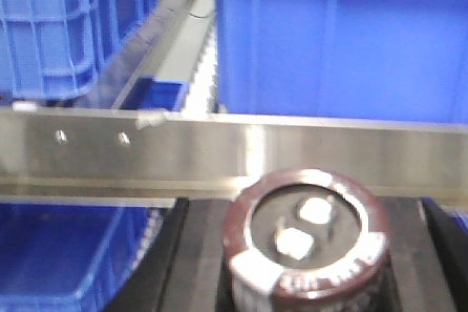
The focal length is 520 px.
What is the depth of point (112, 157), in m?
0.494
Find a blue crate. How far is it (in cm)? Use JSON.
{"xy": [356, 16], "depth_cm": 47.4}
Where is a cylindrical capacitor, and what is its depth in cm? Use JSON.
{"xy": [306, 229], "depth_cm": 9.0}
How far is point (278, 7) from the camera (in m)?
0.465
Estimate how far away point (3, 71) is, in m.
0.530
